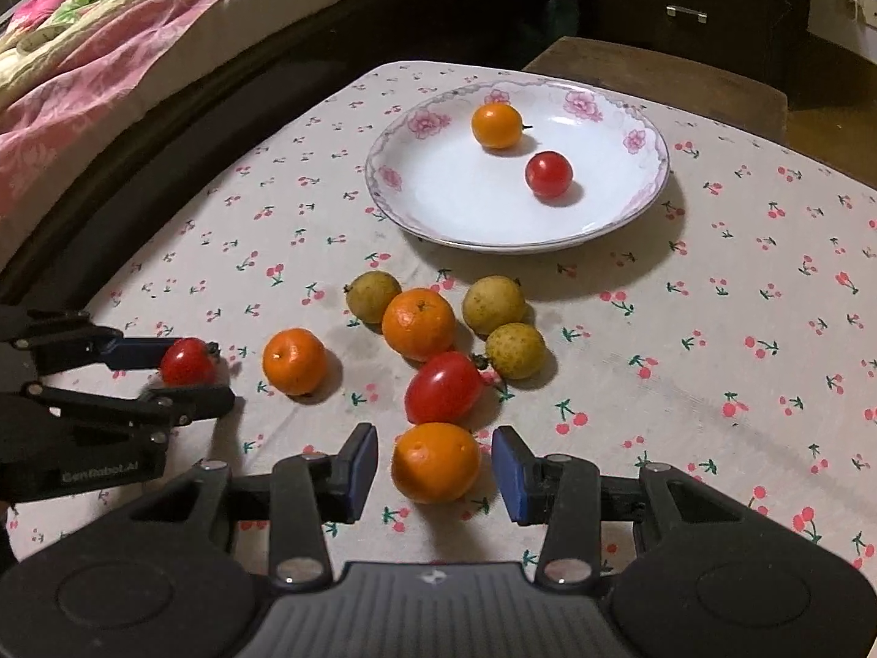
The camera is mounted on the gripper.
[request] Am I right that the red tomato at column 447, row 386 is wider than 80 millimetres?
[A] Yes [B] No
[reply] [B] No
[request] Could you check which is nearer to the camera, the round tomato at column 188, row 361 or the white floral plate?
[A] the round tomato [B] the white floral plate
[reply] [A] the round tomato
